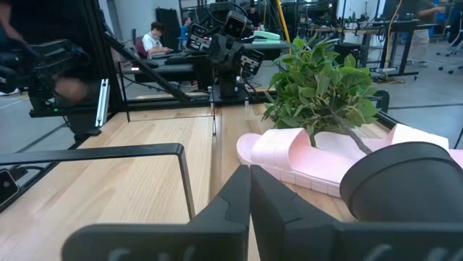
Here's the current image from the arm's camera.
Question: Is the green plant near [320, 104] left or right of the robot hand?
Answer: right

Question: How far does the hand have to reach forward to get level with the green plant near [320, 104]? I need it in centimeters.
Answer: 33.1 centimeters

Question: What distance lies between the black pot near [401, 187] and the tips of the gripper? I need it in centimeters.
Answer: 19.2 centimeters

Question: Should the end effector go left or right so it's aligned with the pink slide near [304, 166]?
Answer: right

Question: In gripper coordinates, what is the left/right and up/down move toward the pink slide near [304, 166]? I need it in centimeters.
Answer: right by 11.1 centimeters, then down by 12.8 centimeters

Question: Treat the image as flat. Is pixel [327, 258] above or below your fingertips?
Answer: below

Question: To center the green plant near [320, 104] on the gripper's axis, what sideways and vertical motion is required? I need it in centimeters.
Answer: right by 15.9 centimeters, then down by 4.9 centimeters

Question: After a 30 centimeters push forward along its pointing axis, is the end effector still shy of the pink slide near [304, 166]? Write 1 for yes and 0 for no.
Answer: 0

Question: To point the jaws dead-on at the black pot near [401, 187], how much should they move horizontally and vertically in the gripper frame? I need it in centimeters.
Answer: right by 15.3 centimeters, then down by 7.1 centimeters

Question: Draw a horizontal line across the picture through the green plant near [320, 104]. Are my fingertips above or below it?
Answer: below

